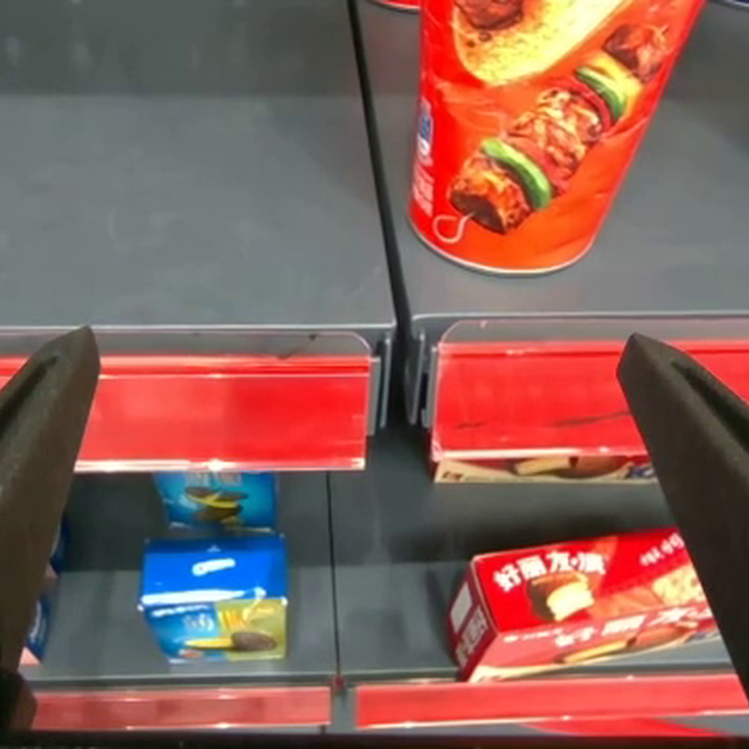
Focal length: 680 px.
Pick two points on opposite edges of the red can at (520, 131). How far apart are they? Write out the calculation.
Physical span ~ 6.4 cm
Opposite edges: (417, 125), (640, 139)
Span in the image = sqrt((640 - 417)**2 + (139 - 125)**2) = 223 px
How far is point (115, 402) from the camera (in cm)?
21.0
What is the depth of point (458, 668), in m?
0.514
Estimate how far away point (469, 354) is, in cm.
20.7
